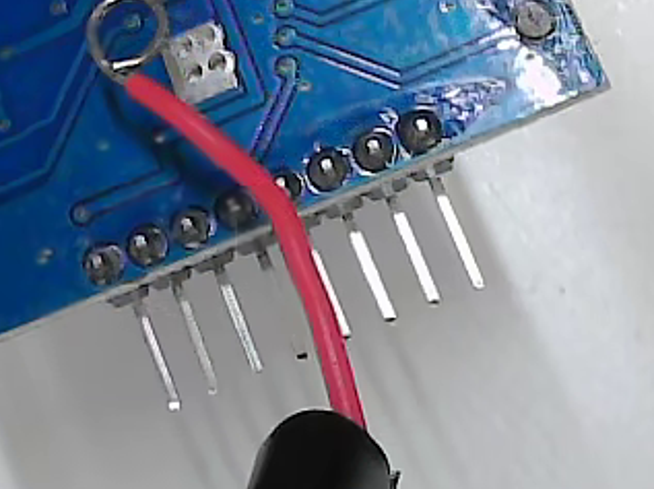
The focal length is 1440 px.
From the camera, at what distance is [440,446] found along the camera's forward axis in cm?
21.8

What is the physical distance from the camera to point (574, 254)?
22.2 centimetres

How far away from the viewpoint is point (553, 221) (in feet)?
0.733

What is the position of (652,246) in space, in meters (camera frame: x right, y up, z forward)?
(0.051, 0.000, 0.221)

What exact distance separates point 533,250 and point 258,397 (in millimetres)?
49

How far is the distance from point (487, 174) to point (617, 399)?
41mm

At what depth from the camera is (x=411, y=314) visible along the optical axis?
0.222 m

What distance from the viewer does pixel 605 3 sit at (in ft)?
0.755

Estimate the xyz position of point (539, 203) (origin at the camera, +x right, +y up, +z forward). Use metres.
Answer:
(0.034, 0.007, 0.224)

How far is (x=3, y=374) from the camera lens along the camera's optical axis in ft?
0.739

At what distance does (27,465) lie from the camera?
0.729 feet

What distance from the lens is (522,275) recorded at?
0.729ft

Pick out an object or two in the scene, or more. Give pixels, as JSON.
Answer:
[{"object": "ring", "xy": [126, 29]}]

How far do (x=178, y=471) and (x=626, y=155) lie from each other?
0.087m
